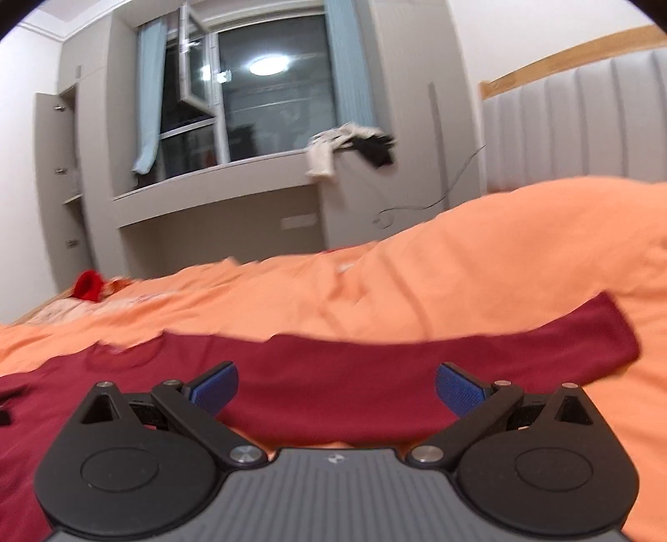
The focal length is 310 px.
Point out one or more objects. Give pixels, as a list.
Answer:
- padded headboard (584,124)

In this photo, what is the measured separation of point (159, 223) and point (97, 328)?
6.568 ft

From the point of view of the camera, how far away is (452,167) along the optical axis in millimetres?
1679

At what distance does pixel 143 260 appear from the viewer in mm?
1967

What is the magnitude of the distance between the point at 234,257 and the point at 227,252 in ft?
0.24

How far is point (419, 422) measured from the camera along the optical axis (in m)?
0.23

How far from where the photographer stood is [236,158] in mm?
2346

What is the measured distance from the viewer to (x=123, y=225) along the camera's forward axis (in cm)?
167.5

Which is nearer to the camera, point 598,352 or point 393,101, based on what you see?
point 598,352

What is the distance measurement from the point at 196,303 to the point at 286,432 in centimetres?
44.0

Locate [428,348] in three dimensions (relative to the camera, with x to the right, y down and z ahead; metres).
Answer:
(0.087, 0.054, 0.297)

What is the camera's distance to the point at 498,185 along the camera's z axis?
3.719ft

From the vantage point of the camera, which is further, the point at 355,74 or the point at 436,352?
the point at 355,74

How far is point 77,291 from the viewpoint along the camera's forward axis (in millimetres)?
1070

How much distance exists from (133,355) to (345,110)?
2.13 meters

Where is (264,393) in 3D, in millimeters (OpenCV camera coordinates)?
(-77, 100, 296)

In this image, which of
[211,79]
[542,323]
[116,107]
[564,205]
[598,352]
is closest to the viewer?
[598,352]

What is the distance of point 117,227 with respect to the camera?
65.47 inches
